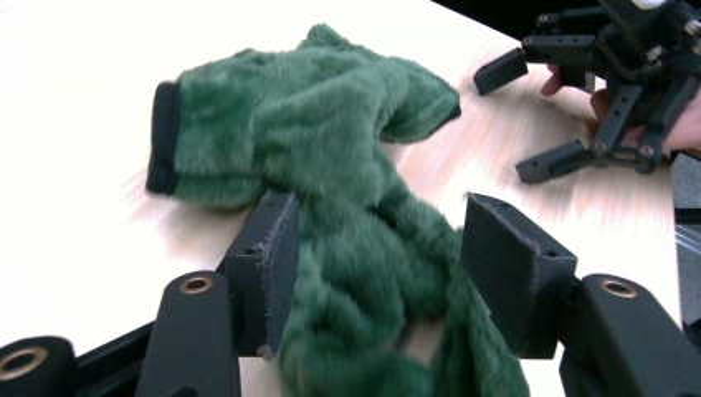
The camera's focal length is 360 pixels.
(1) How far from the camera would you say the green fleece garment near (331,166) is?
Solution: That's 146 mm.
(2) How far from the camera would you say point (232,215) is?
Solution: That's 193 mm.
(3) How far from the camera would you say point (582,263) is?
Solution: That's 219 mm.
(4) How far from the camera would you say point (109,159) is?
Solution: That's 200 mm.
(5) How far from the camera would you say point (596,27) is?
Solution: That's 248 mm.
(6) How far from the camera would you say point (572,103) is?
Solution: That's 321 mm.
